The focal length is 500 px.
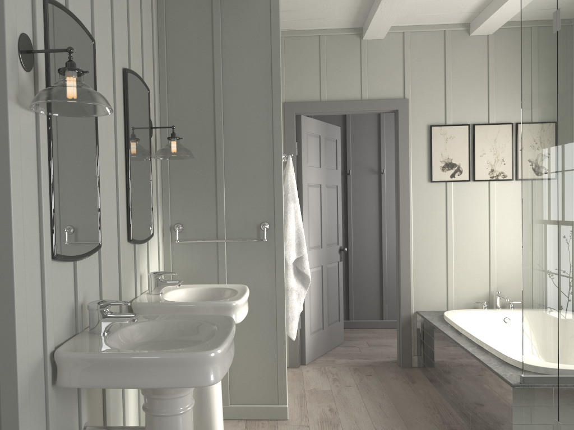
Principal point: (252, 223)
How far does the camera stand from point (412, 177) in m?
4.04

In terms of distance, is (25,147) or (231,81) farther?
(231,81)

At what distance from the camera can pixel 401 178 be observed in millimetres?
4018

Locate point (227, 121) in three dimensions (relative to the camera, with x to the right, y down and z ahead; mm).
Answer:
(-155, -633, 3086)

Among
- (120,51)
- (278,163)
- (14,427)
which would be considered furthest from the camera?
(278,163)

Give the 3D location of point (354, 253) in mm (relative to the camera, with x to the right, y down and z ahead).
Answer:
(1110, 333, 5381)

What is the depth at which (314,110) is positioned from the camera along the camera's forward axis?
13.3 ft

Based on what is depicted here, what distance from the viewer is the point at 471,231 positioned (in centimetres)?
402

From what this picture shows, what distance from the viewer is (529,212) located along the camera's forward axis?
2.29 metres

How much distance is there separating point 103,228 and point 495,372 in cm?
209

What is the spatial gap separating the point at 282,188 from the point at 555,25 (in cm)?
160

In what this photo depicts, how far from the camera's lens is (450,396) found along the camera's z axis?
10.7 ft

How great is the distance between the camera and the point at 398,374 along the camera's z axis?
12.8 ft

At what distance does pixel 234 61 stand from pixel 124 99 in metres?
0.95

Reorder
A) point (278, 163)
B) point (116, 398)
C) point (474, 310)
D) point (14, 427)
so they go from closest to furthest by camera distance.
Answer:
1. point (14, 427)
2. point (116, 398)
3. point (278, 163)
4. point (474, 310)

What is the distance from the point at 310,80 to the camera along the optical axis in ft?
13.3

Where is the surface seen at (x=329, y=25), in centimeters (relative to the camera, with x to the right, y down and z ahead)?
(62, -157, 395)

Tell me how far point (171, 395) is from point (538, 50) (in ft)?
6.92

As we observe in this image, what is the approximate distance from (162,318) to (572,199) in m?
1.70

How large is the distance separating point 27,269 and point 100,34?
1121mm

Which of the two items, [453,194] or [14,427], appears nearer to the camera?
[14,427]

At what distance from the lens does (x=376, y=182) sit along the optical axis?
17.5ft

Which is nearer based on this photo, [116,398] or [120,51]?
[116,398]
